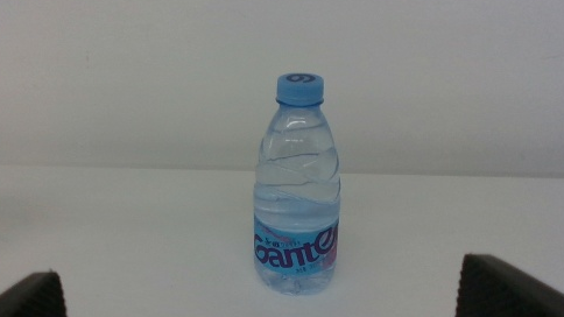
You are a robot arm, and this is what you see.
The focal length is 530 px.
the bottle @ [296, 187], width
Give it in centimeters. Return JSON. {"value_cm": 5.8}
How long is the bottle @ [296, 187] physically? Give it in centimeters. Return JSON. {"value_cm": 16.0}
